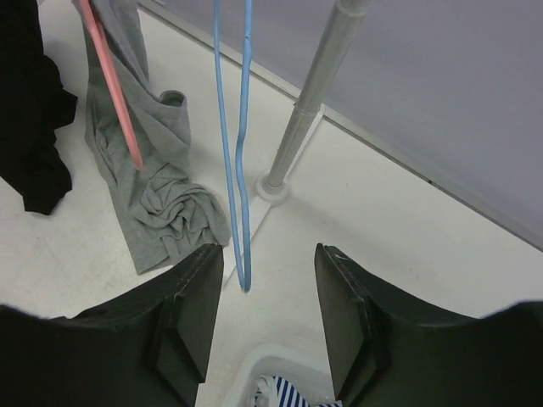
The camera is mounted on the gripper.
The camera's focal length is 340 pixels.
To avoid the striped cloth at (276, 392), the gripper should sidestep left.
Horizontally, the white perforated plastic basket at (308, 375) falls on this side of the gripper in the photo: right
